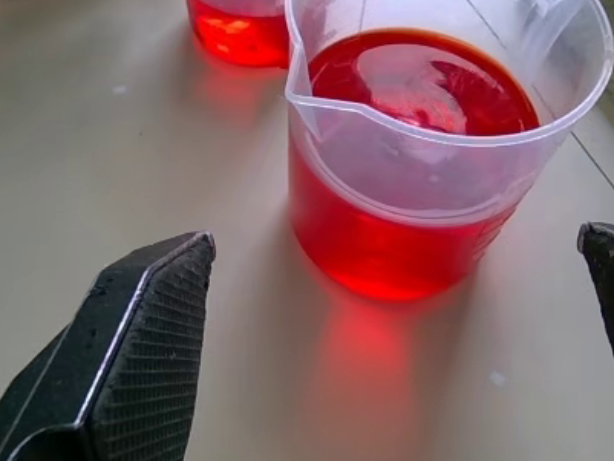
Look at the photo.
- 3D dist the spot at pixel (270, 52) to the spot at pixel (271, 267): 104 millimeters
- sensor-to-spot at pixel (124, 83) distance: 289 millimeters
- camera-to-spot at pixel (267, 32) distance: 275 millimeters
- the spot at pixel (383, 438) vs the spot at pixel (270, 52) farther: the spot at pixel (270, 52)
- spatial distance the spot at pixel (267, 32) to the spot at pixel (522, 65): 116 millimeters
- farther target (the spot at pixel (522, 65), the spot at pixel (271, 267)): the spot at pixel (271, 267)
